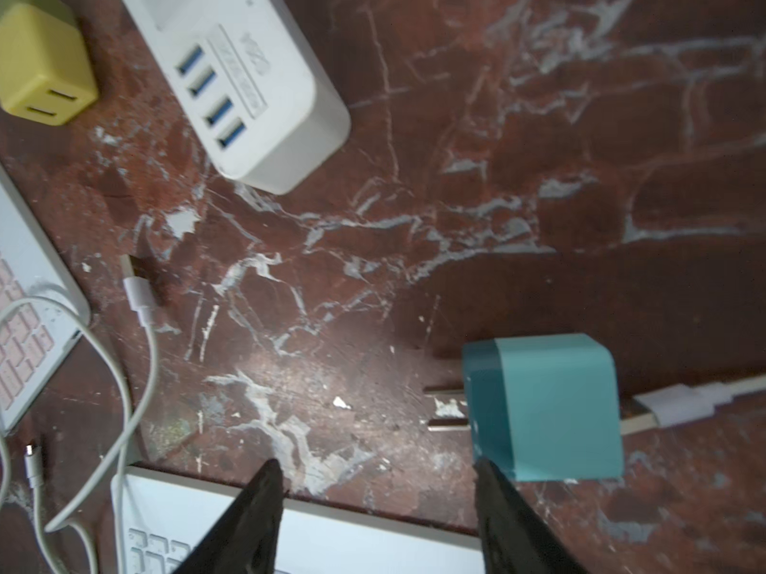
Q: lateral delta fingertips to the teal adapter at (549, 407)
Give it in cm. Number only. Count right as positive.
A: 5
Q: Does the power strip at (250, 94) appear on the left or right relative to the tool tip?
A: left
Q: How far the fingers are from the USB lead at (683, 405) in cm? Number only.
A: 10
Q: Would the jaws have to travel up or down in the wrist-cam image to be aimed directly at the power strip at (250, 94)?
A: up
